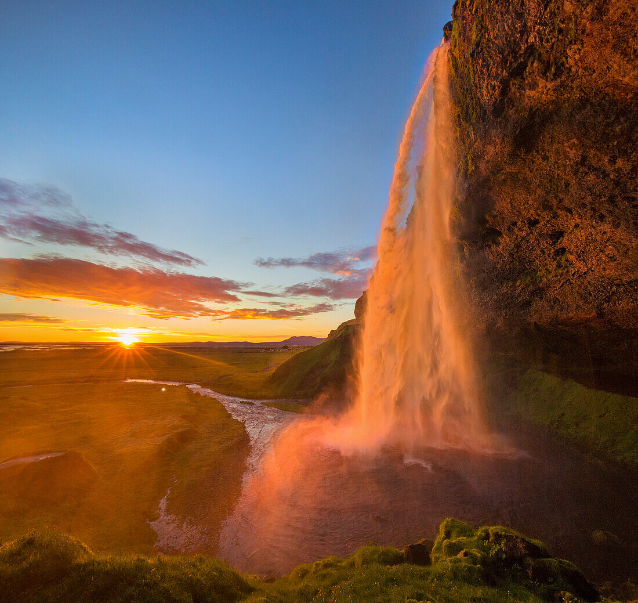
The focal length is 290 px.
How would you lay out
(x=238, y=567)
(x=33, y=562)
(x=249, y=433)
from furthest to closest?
(x=249, y=433), (x=238, y=567), (x=33, y=562)

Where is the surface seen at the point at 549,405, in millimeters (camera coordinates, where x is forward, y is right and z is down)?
(24594, 19795, 8914)

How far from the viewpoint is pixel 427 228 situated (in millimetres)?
23109

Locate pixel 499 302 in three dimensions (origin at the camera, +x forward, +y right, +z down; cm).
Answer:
(1777, 1121, 7)

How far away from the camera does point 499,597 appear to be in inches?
287

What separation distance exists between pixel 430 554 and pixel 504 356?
60.1 feet

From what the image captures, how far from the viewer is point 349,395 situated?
39000mm

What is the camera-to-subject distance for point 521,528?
13.0m

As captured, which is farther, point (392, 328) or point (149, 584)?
point (392, 328)

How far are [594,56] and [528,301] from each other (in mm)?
11066

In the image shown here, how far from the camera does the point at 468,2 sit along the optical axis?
1384cm

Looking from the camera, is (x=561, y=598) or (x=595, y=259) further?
(x=595, y=259)

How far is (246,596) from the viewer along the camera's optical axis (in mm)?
8297

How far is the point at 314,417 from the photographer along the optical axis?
108 feet

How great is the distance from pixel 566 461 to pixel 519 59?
23344 millimetres

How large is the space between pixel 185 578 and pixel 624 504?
2060cm

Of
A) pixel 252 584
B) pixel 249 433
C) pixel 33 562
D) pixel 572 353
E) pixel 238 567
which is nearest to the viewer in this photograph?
pixel 33 562

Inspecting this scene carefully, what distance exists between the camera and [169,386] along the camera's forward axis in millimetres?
54875

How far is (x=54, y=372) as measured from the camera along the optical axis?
241 ft

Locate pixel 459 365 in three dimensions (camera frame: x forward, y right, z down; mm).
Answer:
(26922, 13165, 5997)

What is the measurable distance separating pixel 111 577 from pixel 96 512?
36.3 feet

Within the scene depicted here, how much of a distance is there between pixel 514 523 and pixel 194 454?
21.4m

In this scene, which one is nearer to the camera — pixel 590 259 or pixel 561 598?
pixel 561 598
